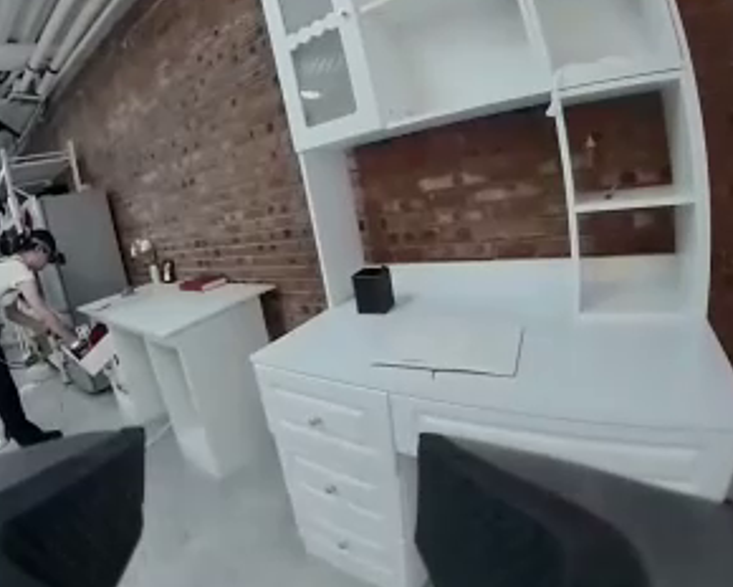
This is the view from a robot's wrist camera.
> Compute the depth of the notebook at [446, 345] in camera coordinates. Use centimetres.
It's roughly 88.6 centimetres from the lens.
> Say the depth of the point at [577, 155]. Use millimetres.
Approximately 1026 millimetres.
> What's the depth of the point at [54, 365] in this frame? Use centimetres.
It's 287.1 centimetres away.
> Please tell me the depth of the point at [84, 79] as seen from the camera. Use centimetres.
The depth is 215.8 centimetres.
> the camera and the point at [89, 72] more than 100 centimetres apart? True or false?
True.
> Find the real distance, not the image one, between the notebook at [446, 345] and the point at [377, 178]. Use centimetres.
It comes to 71.6 centimetres.
